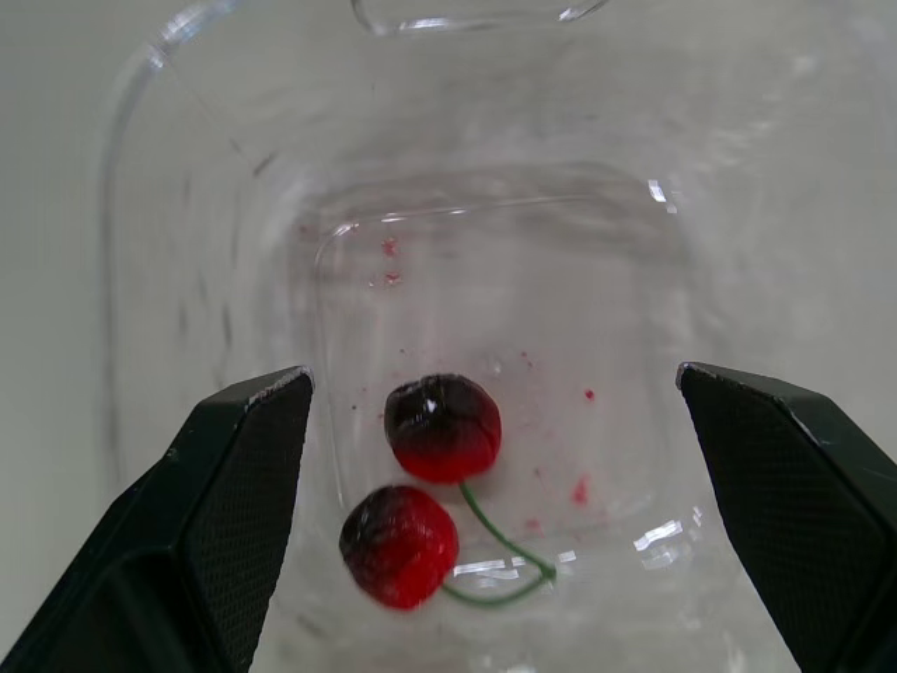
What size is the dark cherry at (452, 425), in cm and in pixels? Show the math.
Real size ≈ 3.1 cm
Opposite edges: (391, 448), (496, 409)
Size in pixels = √((496 − 391)² + (448 − 409)²) = 112 px
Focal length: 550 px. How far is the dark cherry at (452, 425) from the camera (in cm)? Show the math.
Depth = focal length × real size ÷ size in pixels = 550 × 3.1 ÷ 112 = 15.2 cm
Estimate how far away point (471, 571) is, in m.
0.165
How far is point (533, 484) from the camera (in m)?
0.168
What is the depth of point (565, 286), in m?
0.174
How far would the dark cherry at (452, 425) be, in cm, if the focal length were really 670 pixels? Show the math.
Depth = focal length × real size ÷ size in pixels = 670 × 3.1 ÷ 112 = 18.5 cm
